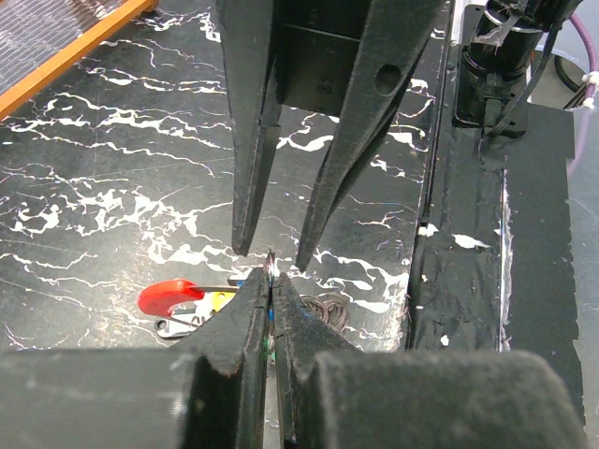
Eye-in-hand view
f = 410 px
If I'm looking through this camera, how far away is the point at (588,367)?
about 0.300 m
What depth would a depth sensor at the camera report for the point at (112,298)?
about 0.317 m
what is the distance from camera to the point at (440,257) minus the distance to the point at (258,113)
about 0.204 m
Is the point at (165,253) less than 0.21 m out from the lens?
no
